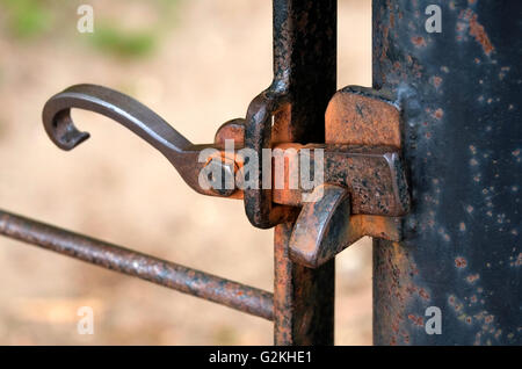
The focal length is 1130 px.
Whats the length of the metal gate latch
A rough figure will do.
Roughly 19 centimeters.

